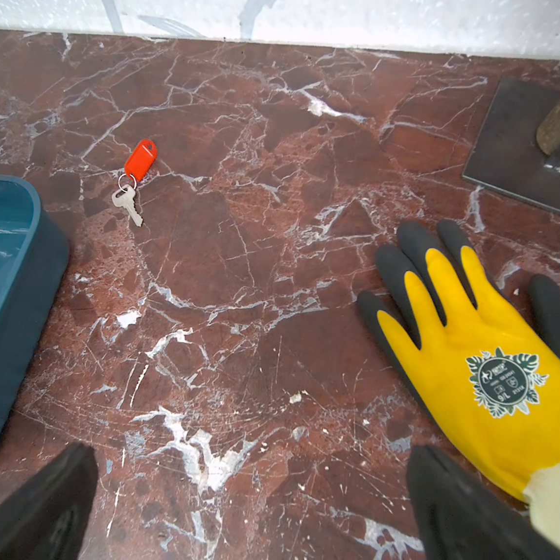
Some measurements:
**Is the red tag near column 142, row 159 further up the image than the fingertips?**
Yes.

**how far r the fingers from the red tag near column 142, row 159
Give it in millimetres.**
328 mm.

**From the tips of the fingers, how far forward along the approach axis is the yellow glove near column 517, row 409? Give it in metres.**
0.090 m.

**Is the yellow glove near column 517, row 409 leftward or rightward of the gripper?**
Right.

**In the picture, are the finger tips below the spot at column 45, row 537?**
No.

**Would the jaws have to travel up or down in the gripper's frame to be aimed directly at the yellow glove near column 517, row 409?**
Down.

